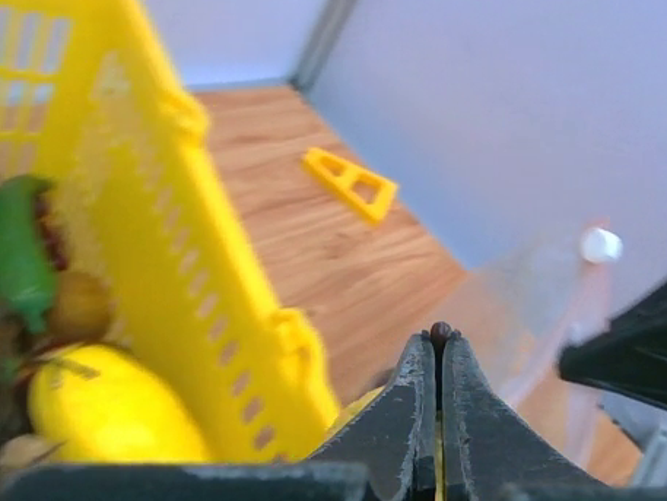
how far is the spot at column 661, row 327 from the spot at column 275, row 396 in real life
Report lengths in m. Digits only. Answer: 0.179
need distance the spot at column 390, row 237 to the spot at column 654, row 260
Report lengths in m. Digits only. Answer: 0.335
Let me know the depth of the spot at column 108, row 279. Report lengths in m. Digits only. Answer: 0.452
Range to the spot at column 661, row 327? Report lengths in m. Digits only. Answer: 0.256
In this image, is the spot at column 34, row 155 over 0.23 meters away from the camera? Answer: yes
